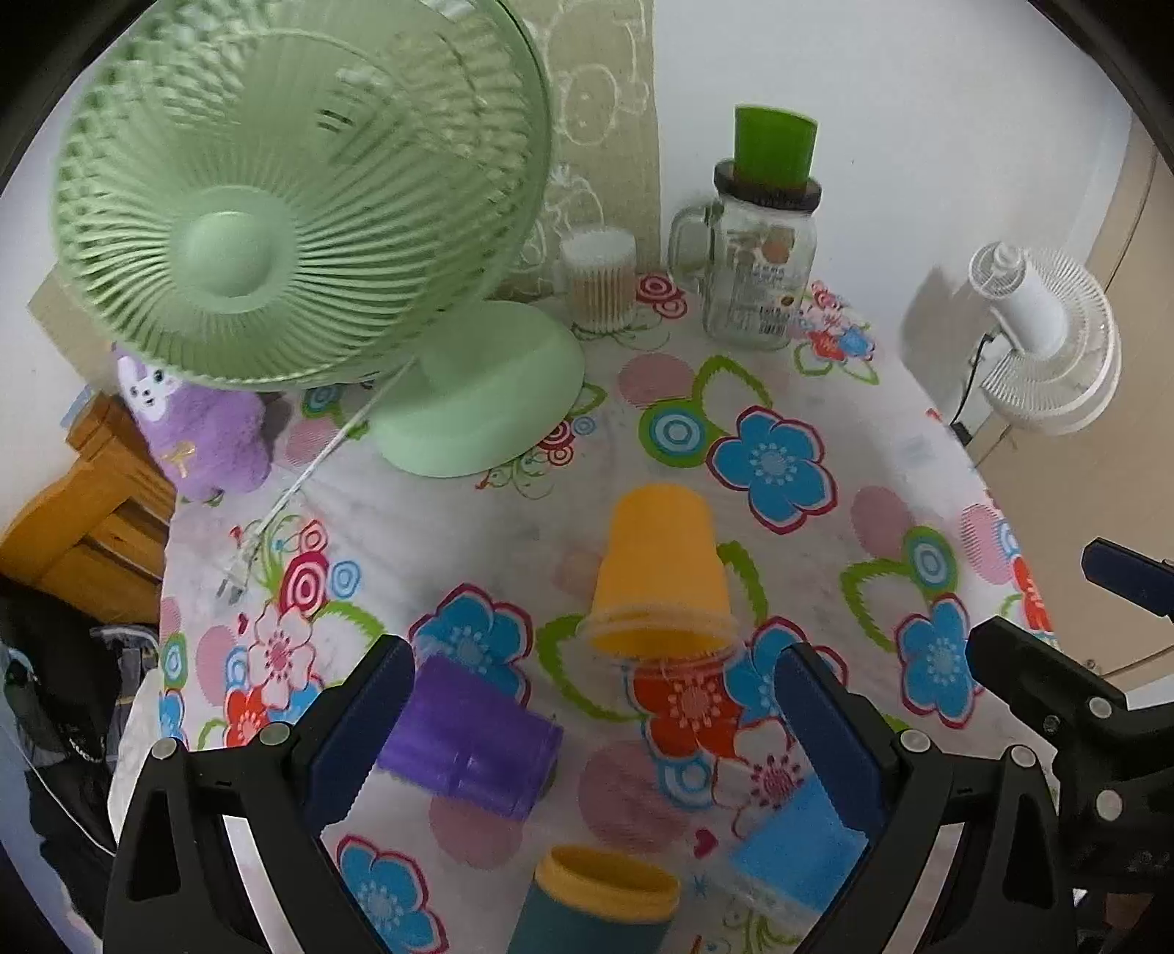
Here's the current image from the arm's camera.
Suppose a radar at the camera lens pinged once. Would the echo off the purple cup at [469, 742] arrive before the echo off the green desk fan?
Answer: no
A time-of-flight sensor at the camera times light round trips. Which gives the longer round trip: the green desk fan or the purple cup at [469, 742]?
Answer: the purple cup
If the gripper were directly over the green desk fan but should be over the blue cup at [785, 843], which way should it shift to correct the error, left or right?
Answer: right
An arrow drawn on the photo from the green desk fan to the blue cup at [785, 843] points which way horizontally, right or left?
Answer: right
